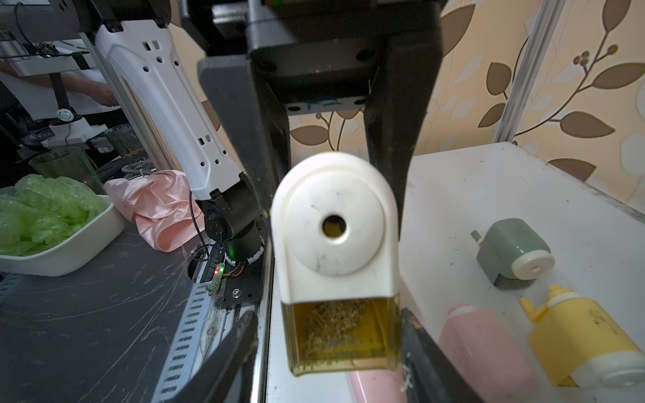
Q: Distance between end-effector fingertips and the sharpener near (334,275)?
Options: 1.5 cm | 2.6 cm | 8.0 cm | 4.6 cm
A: 2.6 cm
